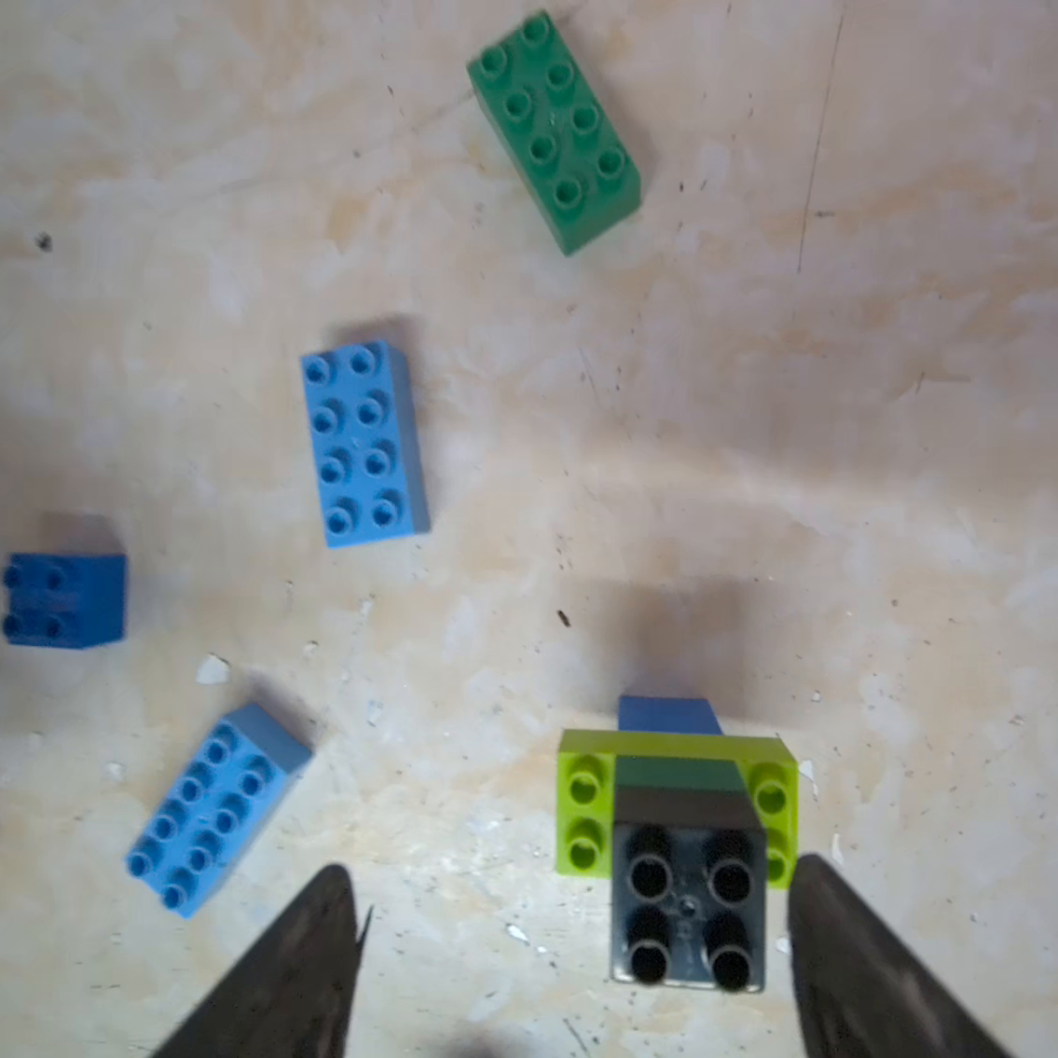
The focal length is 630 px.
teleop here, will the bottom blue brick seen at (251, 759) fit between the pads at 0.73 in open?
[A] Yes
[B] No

B

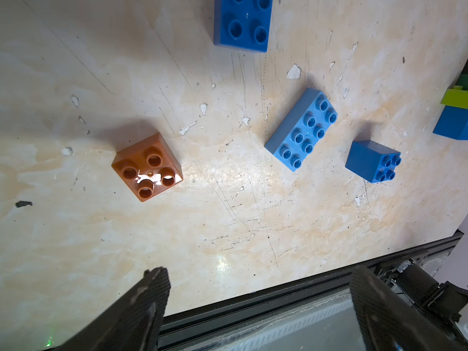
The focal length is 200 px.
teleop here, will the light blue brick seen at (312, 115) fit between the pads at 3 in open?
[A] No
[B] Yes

B

